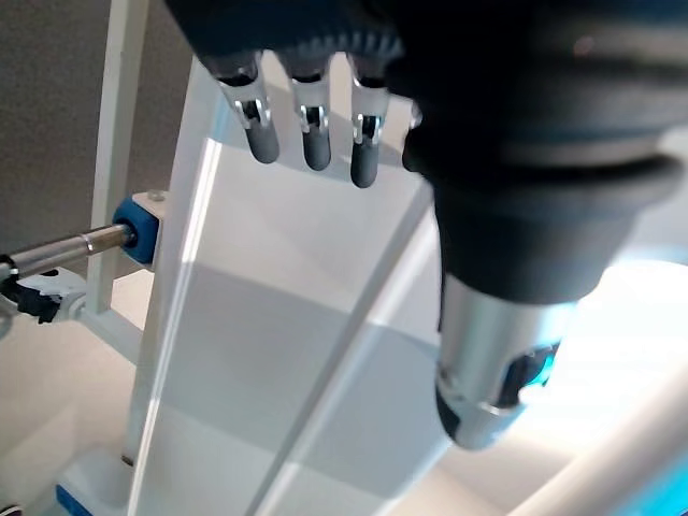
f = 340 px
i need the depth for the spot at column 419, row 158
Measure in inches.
2.4 in

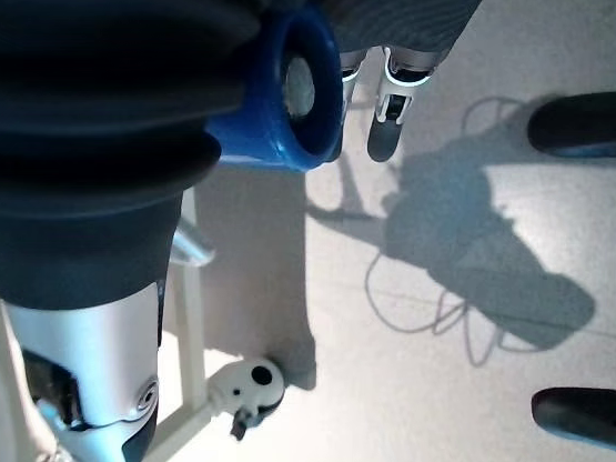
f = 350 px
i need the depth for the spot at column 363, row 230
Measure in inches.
21.7 in

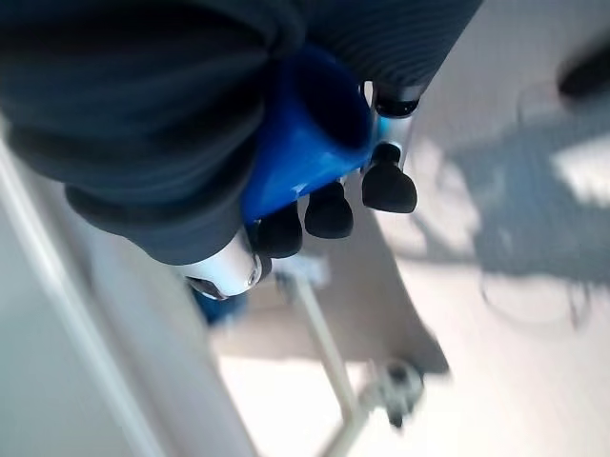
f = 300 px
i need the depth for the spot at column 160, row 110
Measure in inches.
1.9 in

